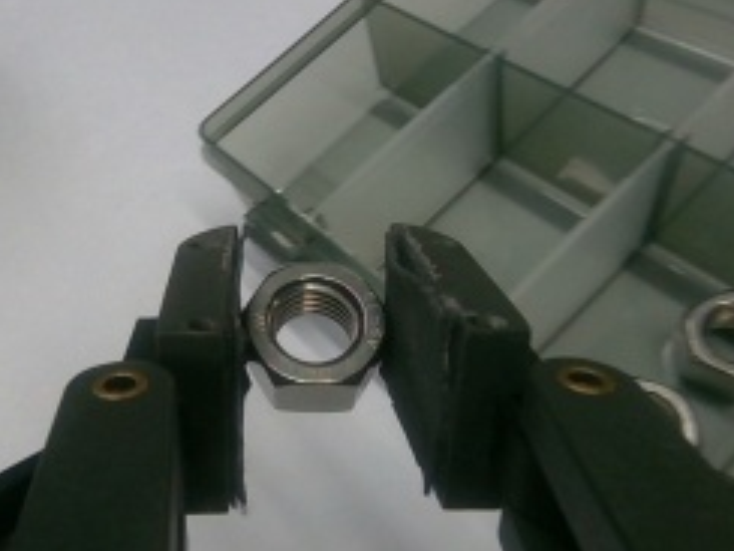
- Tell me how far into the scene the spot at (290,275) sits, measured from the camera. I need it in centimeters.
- 9.5 centimeters
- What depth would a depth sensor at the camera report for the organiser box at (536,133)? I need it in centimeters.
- 18.3 centimeters
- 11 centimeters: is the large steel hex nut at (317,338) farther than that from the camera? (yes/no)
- yes
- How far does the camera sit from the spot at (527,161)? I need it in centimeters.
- 19.6 centimeters
